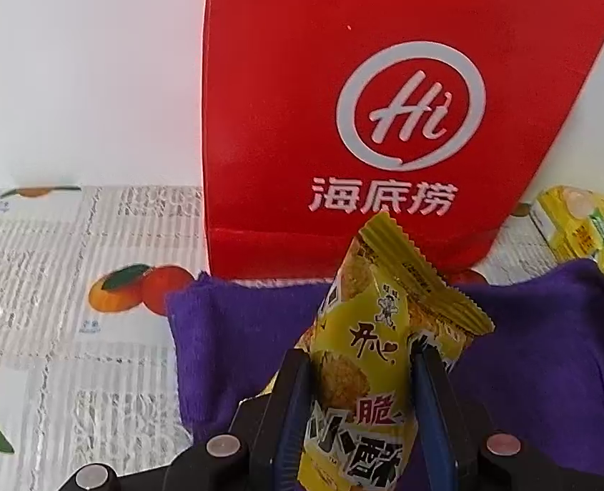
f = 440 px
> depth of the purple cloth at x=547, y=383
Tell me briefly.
28.0 cm, roughly.
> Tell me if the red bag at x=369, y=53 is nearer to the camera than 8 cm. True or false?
false
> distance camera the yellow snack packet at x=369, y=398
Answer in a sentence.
It's about 10.9 cm away.
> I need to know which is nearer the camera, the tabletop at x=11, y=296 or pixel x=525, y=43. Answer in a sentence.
Pixel x=525, y=43 is closer.
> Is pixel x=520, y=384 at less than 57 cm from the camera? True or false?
true
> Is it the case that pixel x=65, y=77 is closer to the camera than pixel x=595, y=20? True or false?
false
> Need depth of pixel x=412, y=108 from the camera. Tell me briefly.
Roughly 22.3 cm from the viewpoint.
